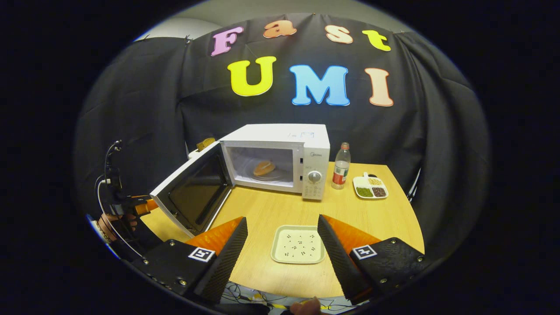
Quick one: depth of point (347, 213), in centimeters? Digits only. 43.1
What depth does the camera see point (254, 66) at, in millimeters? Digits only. 672
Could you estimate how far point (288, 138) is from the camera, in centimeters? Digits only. 47.4
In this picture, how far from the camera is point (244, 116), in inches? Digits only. 32.8
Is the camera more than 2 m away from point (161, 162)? No.
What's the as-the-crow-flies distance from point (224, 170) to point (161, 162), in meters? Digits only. 0.782
